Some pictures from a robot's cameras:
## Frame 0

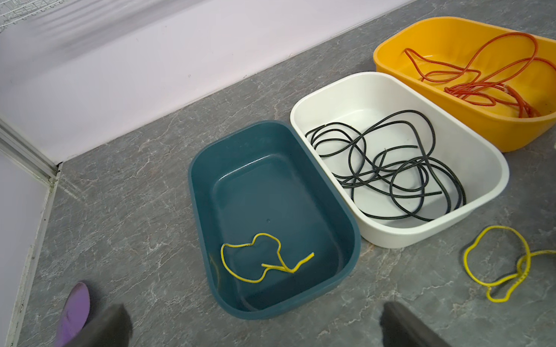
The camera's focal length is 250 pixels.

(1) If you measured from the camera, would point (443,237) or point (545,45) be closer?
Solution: point (443,237)
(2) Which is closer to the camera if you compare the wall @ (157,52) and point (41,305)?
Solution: point (41,305)
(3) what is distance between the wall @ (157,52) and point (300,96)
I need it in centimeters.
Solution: approximately 31.9cm
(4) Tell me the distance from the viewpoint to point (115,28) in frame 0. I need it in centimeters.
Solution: approximately 46.7cm
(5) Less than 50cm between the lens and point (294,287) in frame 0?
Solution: yes
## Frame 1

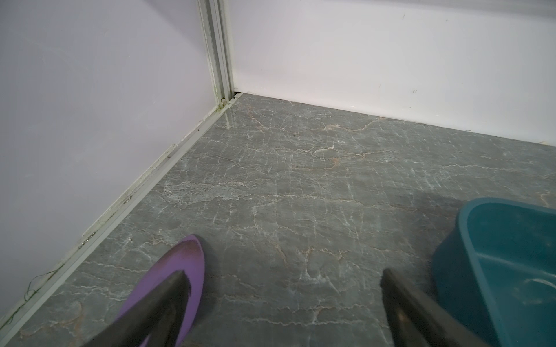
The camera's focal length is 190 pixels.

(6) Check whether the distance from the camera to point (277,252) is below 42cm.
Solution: yes
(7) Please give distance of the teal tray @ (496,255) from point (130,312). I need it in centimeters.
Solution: approximately 28.8cm
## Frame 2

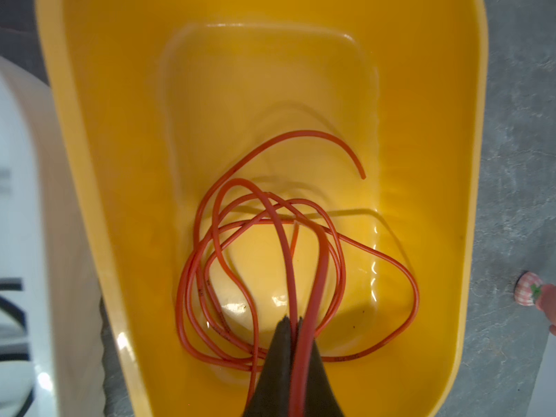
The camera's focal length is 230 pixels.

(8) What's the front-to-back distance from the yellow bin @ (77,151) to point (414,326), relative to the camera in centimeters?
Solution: approximately 8.8cm
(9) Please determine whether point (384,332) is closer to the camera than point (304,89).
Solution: no
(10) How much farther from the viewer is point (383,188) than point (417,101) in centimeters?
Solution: approximately 3.5cm
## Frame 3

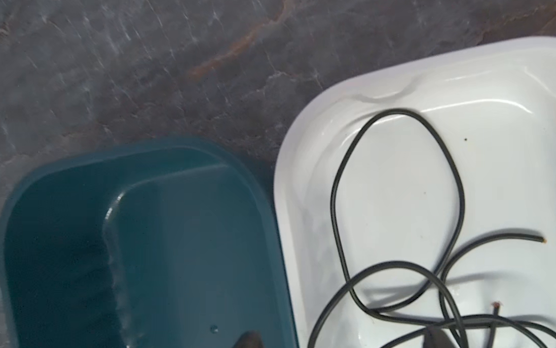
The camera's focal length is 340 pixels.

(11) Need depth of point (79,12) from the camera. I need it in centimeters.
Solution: approximately 27.4cm
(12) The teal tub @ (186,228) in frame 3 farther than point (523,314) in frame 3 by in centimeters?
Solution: approximately 6.7cm
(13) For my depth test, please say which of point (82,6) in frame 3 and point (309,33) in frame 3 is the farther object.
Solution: point (82,6) in frame 3
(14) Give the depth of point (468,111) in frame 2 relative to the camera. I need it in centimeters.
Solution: approximately 10.6cm
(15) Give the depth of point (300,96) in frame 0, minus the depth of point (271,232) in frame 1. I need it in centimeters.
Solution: 30.7cm
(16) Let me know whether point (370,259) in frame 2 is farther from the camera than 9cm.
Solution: yes
